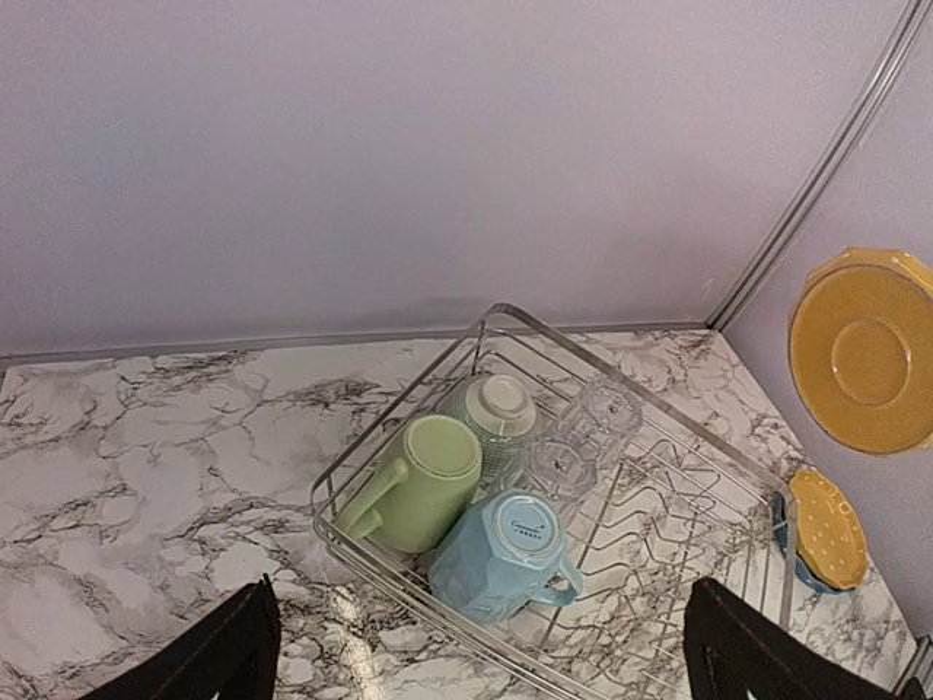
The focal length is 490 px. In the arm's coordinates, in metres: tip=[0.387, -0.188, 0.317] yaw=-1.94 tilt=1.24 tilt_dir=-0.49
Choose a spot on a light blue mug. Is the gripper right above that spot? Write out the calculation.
Light blue mug: at (497, 562)
Where the gripper would land: below the picture
Error right in the picture ≈ 0.073 m
Error up in the picture ≈ 0.089 m
Picture right, in the arm's axes = (cos(yaw), sin(yaw)) = (cos(-1.94), sin(-1.94)) = (-0.361, -0.933)
Picture up, in the arm's axes = (-sin(yaw), cos(yaw)) = (0.933, -0.361)
Move = error right × picture right + error up × picture up = 0.073 × (-0.361, -0.933) + 0.089 × (0.933, -0.361) = (0.057, -0.100) m
Goal = tip + move = (0.387, -0.188) + (0.057, -0.100) = (0.444, -0.288) m
Length of the move = √(0.057² + (-0.100)²) = 0.115 m
Lined up (within 0.02 m)? 0.115 ≥ 0.02, so no
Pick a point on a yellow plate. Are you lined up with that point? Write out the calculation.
Yellow plate: at (863, 314)
Where the gripper would land: below the picture
Error right in the picture ≈ 0.343 m
Error up in the picture ≈ 0.227 m
Picture right, in the arm's axes = (cos(yaw), sin(yaw)) = (cos(-1.94), sin(-1.94)) = (-0.361, -0.933)
Picture up, in the arm's axes = (-sin(yaw), cos(yaw)) = (0.933, -0.361)
Move = error right × picture right + error up × picture up = 0.343 × (-0.361, -0.933) + 0.227 × (0.933, -0.361) = (0.088, -0.402) m
Goal = tip + move = (0.387, -0.188) + (0.088, -0.402) = (0.475, -0.590) m
Length of the move = √(0.088² + (-0.402)²) = 0.412 m
Lined up (within 0.02 m)? 0.412 ≥ 0.02, so no
